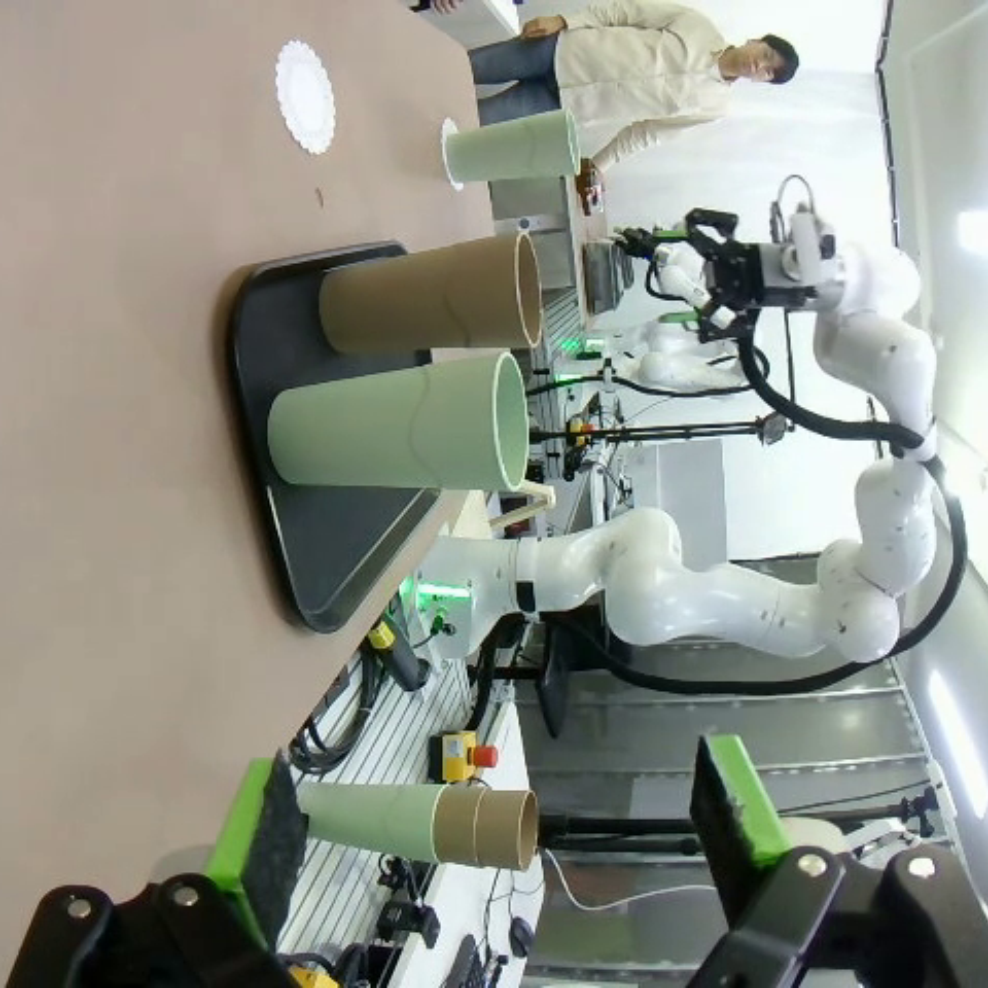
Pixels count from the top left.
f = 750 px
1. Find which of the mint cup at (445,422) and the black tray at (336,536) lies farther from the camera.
The black tray is farther.
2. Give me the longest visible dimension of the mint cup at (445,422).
Approximately 169 mm.
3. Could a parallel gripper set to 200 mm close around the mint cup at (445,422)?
yes
